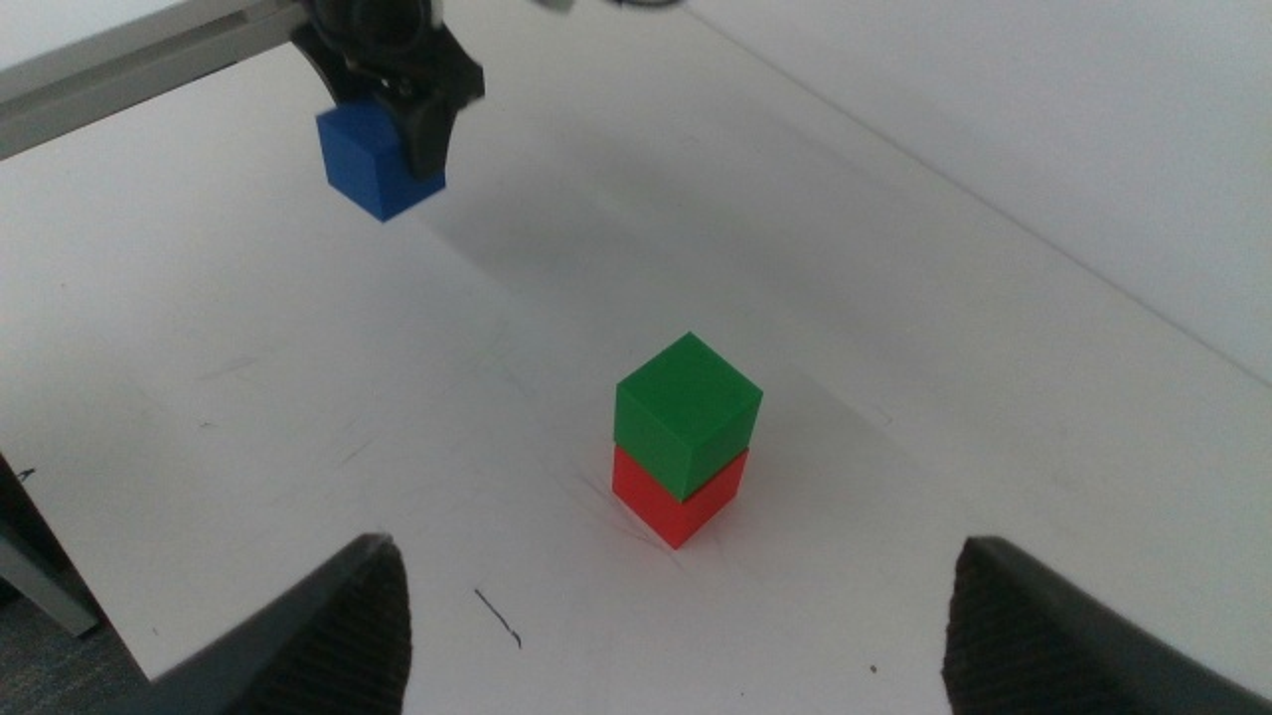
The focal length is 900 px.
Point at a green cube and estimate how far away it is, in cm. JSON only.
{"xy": [686, 408], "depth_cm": 41.1}
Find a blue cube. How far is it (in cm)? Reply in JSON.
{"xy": [364, 157], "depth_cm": 49.0}
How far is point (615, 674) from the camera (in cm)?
44.3
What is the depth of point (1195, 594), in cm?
49.0
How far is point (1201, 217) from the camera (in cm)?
56.9
